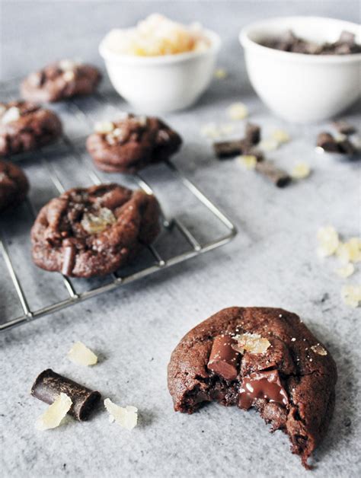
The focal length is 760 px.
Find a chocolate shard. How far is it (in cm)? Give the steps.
Position in the image: (66, 387)
Endpoints: (35, 380), (95, 406)
Size in pixels = √((95 − 35)² + (406 − 380)²) = 65 px
Real size ≈ 2.7 cm
Distance from the camera = focal length × real size ÷ size in pixels = 760 × 2.7 ÷ 65 = 31.6 cm
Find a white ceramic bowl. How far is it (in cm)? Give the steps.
Position in the image: (161, 77)
Endpoints: (111, 81), (213, 71)
Size in pixels = √((213 − 111)² + (81 − 71)²) = 102 px
Real size ≈ 6.8 cm
Distance from the camera = focal length × real size ÷ size in pixels = 760 × 6.8 ÷ 102 = 50.7 cm
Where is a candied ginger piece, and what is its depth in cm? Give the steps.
Position in the image: (54, 413)
Endpoints: (39, 429), (69, 396)
Size in pixels = √((69 − 39)² + (429 − 396)²) = 45 px
Real size ≈ 1.8 cm
Distance from the camera = focal length × real size ÷ size in pixels = 760 × 1.8 ÷ 45 = 30.4 cm
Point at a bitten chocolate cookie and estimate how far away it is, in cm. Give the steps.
Position in the image: (259, 372)
Endpoints: (180, 342), (333, 401)
Size in pixels = √((333 − 180)² + (401 − 342)²) = 164 px
Real size ≈ 6.7 cm
Distance from the camera = focal length × real size ÷ size in pixels = 760 × 6.7 ÷ 164 = 31.0 cm
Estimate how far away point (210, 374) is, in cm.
30.9
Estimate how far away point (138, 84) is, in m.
0.50
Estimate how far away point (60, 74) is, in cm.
54.5
